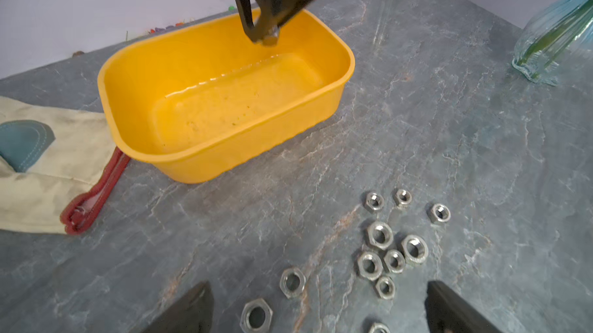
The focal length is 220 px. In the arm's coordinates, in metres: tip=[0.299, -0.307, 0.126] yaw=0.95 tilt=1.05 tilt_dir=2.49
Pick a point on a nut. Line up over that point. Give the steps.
Nut: pixel (255, 319)
Spot straight below the gripper: (309, 307)
Error right in the image: about -0.043 m
Error up in the image: about -0.009 m
Image right, in the arm's axes = (cos(yaw), sin(yaw)) = (cos(0.95), sin(0.95)) = (0.582, 0.813)
Image up, in the arm's axes = (-sin(yaw), cos(yaw)) = (-0.813, 0.582)
Move = error right * image right + error up * image up = -0.043 * (0.582, 0.813) + (-0.009) * (-0.813, 0.582) = (-0.018, -0.040) m
Goal = tip + move = (0.299, -0.307) + (-0.018, -0.040) = (0.281, -0.347) m
Distance to move = sqrt((-0.018)^2 + (-0.040)^2) = 0.044 m
Lined up to begin with (within 0.02 m)? 0.044 >= 0.02, so no
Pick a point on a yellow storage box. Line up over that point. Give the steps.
Yellow storage box: pixel (205, 96)
Spot straight below the gripper: (309, 307)
Error right in the image: about -0.140 m
Error up in the image: about 0.225 m
Image right, in the arm's axes = (cos(yaw), sin(yaw)) = (cos(0.95), sin(0.95)) = (0.582, 0.813)
Image up, in the arm's axes = (-sin(yaw), cos(yaw)) = (-0.813, 0.582)
Move = error right * image right + error up * image up = -0.140 * (0.582, 0.813) + 0.225 * (-0.813, 0.582) = (-0.264, 0.017) m
Goal = tip + move = (0.299, -0.307) + (-0.264, 0.017) = (0.035, -0.290) m
Distance to move = sqrt((-0.264)^2 + 0.017^2) = 0.265 m
Lined up to begin with (within 0.02 m)? 0.265 >= 0.02, so no
